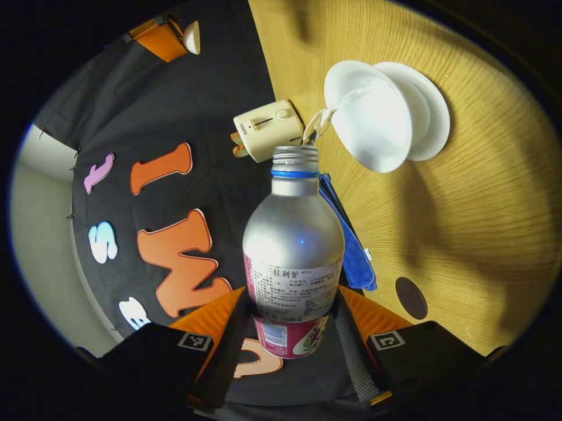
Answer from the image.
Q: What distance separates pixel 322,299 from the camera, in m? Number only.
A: 0.095
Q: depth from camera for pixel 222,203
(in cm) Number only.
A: 56.6
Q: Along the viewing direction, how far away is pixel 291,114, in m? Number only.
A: 0.340
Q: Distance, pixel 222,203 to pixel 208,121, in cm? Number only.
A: 31.0
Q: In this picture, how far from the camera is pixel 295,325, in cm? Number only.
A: 9.5
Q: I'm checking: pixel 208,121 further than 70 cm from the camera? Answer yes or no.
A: no
